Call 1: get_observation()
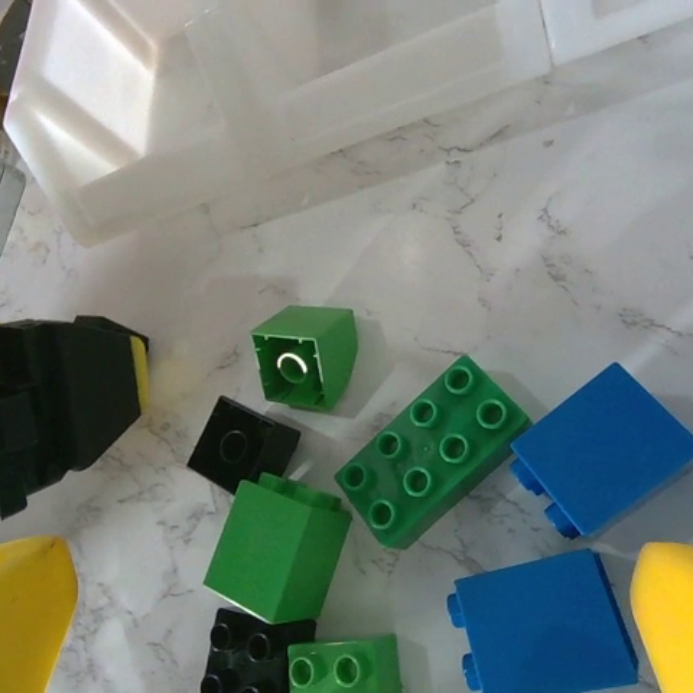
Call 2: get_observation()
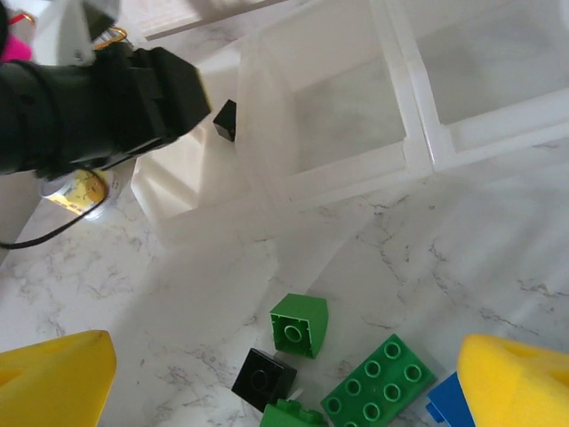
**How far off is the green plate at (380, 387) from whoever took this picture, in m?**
around 0.202 m

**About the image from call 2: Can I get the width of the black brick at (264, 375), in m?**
around 0.036 m

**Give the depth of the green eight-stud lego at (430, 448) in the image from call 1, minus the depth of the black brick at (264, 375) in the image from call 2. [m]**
-0.048 m

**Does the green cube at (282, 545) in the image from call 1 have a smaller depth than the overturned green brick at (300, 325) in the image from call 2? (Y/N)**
Y

